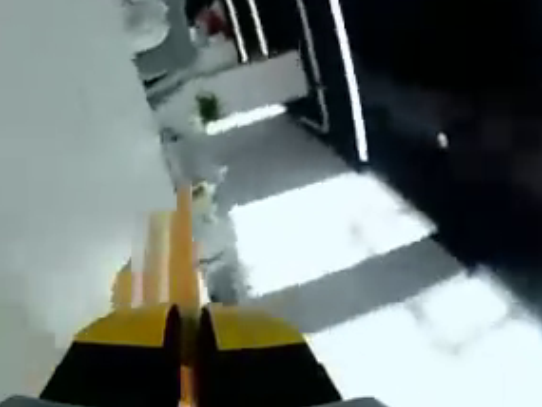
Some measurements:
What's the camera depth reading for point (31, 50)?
Around 31.2 cm.

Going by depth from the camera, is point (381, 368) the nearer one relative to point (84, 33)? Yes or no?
No.

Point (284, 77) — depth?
Around 574.2 cm.

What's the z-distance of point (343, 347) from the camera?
Around 269.6 cm.

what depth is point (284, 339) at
Around 9.8 cm.

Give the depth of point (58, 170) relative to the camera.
Around 33.4 cm.

